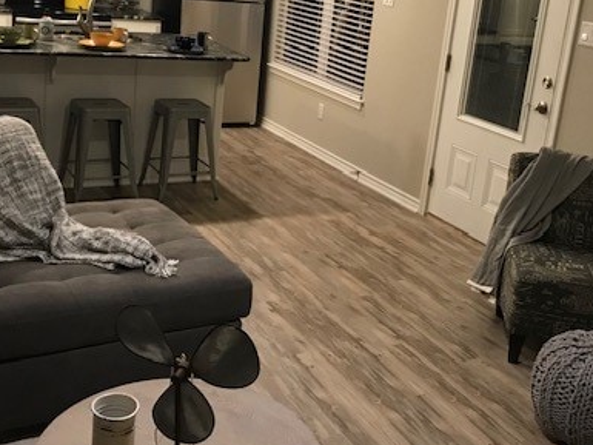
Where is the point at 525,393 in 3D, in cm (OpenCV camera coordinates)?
(92, 68, 330)

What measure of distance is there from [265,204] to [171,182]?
69 cm

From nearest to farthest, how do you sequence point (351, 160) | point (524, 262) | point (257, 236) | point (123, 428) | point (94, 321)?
point (123, 428), point (94, 321), point (524, 262), point (257, 236), point (351, 160)

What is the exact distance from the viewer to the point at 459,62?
16.3ft

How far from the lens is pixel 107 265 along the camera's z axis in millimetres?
2832

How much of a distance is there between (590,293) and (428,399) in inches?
32.3

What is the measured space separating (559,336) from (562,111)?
1615 mm

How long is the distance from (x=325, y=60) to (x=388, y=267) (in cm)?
255

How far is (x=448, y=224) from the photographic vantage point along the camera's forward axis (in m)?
5.17

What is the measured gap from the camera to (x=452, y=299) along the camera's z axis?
4.11m

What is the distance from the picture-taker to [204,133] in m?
5.52

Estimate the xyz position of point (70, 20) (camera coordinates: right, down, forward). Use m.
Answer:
(-1.86, -1.66, 6.65)

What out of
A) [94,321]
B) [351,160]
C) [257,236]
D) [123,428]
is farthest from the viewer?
[351,160]

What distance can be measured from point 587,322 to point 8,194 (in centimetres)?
233

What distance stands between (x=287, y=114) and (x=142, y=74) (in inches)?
82.9

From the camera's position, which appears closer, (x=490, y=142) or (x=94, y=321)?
(x=94, y=321)

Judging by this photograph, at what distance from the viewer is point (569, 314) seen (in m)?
3.39

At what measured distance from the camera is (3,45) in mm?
4469

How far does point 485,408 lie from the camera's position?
317cm

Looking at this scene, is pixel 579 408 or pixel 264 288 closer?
pixel 579 408

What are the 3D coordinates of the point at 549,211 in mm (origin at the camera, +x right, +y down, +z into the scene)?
(1171, -51, 3779)

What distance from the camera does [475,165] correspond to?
4903mm
